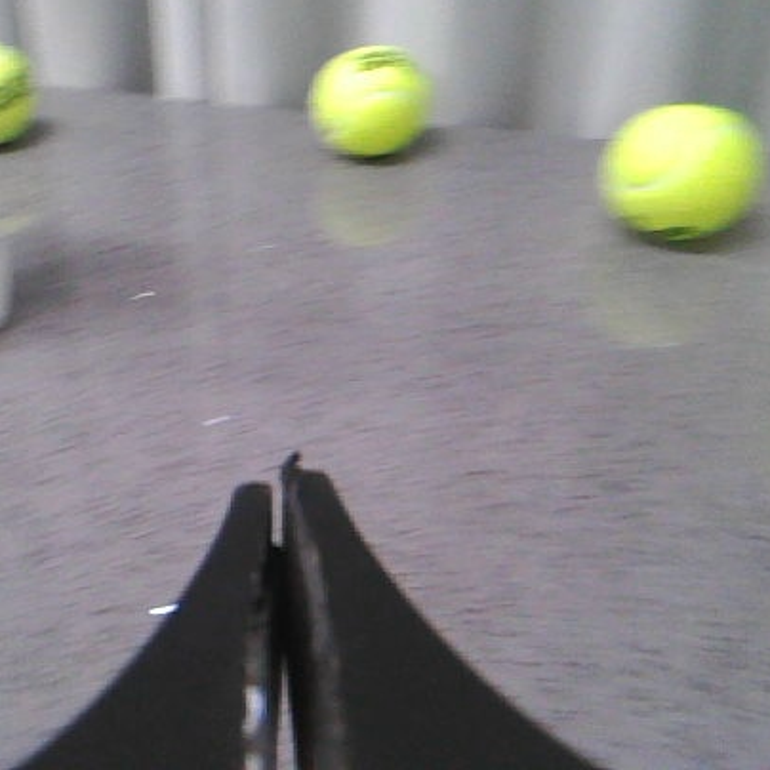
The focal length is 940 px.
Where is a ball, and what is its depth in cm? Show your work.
Location: (681, 174)
Endpoints: (682, 105), (682, 239)
Size in pixels = 239 - 105 = 134 px
True size ≈ 6.5 cm
Depth = focal length × true size / size in pixels = 940 × 6.5 / 134 = 45.6 cm
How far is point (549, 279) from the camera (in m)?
0.459
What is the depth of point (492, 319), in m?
0.430
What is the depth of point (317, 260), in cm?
48.8
